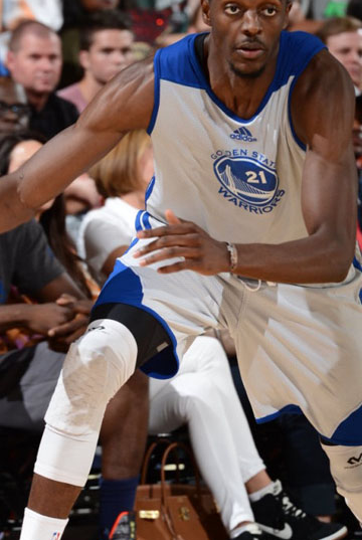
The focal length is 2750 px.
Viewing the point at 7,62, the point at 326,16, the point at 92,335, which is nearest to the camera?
the point at 92,335

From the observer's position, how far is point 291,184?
21.1 ft

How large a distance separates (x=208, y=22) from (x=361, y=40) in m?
8.03

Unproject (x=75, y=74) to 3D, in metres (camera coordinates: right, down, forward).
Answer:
(-0.57, -1.06, 14.93)

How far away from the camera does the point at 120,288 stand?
6213 millimetres

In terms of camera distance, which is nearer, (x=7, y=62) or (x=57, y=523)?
(x=57, y=523)

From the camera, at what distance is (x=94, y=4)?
15.2 metres

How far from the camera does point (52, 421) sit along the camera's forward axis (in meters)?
5.93

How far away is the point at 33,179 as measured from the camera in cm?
639

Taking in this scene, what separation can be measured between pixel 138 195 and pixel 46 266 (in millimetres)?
670

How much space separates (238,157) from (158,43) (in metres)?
9.43

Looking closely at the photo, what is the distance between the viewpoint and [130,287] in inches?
244

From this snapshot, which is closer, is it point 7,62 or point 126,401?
point 126,401

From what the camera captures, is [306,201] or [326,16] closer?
[306,201]

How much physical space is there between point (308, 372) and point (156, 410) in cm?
337

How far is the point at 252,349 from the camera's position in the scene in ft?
21.3

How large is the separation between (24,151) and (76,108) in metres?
2.78

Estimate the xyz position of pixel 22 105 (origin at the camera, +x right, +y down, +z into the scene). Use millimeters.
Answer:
(-722, -752, 12540)

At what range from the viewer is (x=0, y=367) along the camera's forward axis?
969cm

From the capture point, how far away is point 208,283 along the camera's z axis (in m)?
6.38

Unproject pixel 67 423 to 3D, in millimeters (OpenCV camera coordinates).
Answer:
(-242, 329, 5887)

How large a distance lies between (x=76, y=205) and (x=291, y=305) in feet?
19.3

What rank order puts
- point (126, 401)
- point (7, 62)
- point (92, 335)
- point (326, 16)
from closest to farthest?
point (92, 335) < point (126, 401) < point (7, 62) < point (326, 16)
